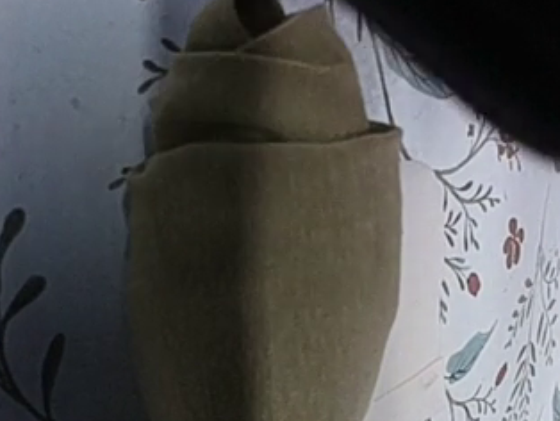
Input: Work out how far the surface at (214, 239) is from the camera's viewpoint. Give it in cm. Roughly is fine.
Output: 7 cm or so.
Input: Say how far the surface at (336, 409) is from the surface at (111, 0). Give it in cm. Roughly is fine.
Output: roughly 7 cm
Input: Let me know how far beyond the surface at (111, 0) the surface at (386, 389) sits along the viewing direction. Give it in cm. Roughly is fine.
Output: The surface at (386, 389) sits 6 cm further back.
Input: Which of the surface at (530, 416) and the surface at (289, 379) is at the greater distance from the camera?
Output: I'd go with the surface at (530, 416).
